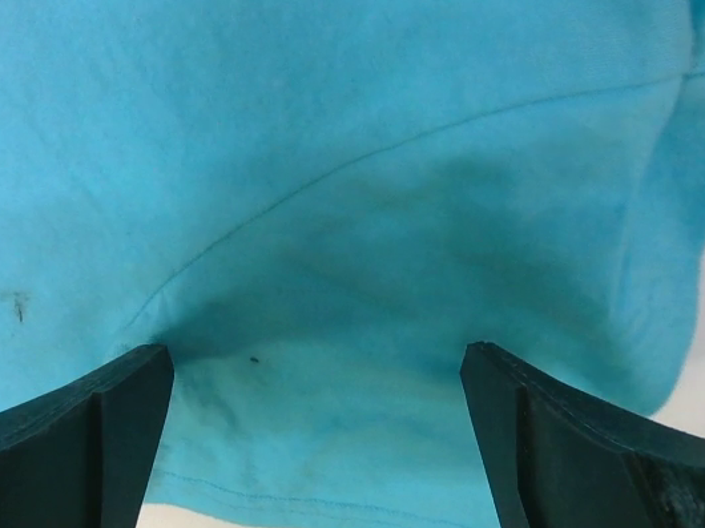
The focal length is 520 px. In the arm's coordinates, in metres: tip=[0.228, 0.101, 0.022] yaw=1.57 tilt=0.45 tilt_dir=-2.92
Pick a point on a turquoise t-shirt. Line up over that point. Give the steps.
Turquoise t-shirt: at (311, 177)
Where the gripper would land: (320, 339)
Offset right in the picture ≈ -0.001 m
Offset up in the picture ≈ 0.049 m
Picture right, in the arm's axes = (cos(yaw), sin(yaw)) = (cos(1.57), sin(1.57)) = (0.001, 1.000)
Picture up, in the arm's axes = (-sin(yaw), cos(yaw)) = (-1.000, 0.001)
Move = offset right × picture right + offset up × picture up = -0.001 × (0.001, 1.000) + 0.049 × (-1.000, 0.001) = (-0.049, -0.001) m
Target = tip + move = (0.228, 0.101) + (-0.049, -0.001) = (0.179, 0.100) m
Distance to move = √((-0.049)² + (-0.001)²) = 0.049 m
Already lined up (within 0.02 m)? 0.049 ≥ 0.02, so no
